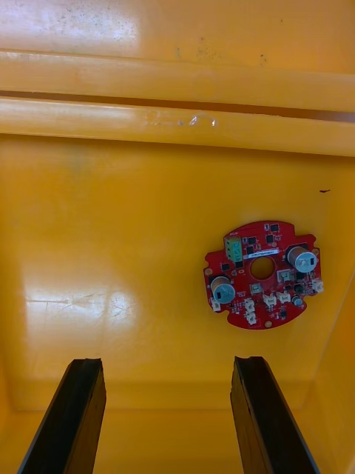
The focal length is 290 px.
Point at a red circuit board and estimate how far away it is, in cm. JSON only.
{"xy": [254, 241], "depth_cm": 22.1}
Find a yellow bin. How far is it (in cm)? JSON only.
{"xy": [117, 158], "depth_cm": 19.8}
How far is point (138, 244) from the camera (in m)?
0.224
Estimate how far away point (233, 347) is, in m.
0.270
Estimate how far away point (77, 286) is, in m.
0.237
